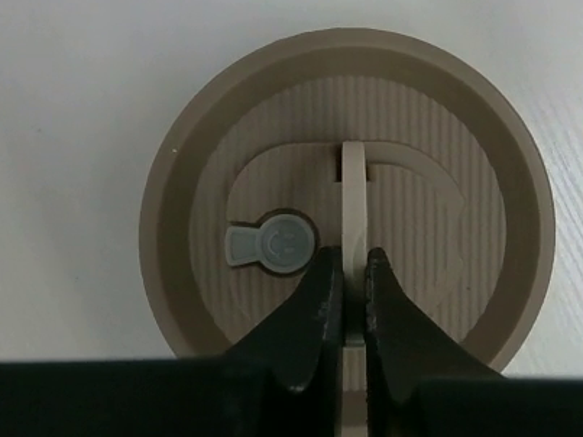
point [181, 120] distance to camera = 0.160 m
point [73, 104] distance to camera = 0.217 m
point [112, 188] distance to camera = 0.219 m
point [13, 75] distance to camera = 0.217 m
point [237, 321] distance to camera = 0.170 m
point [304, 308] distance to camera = 0.101 m
